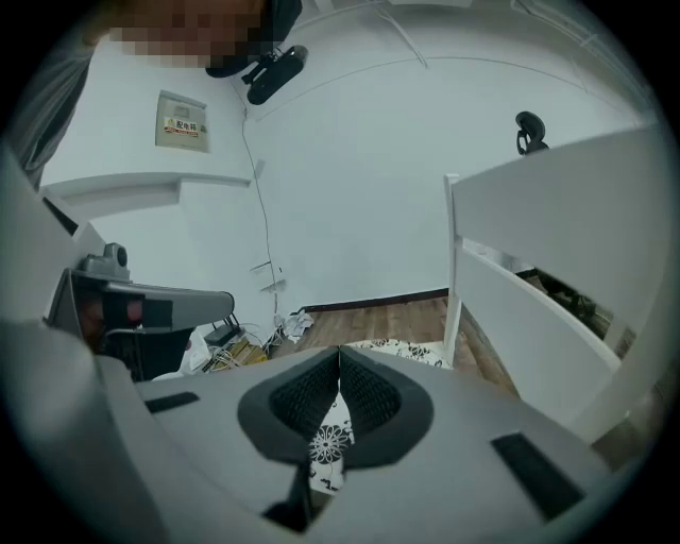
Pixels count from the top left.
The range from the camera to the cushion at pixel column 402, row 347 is 15.2 inches.
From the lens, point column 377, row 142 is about 37.2 inches away.
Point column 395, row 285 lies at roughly 49.9 inches from the camera.
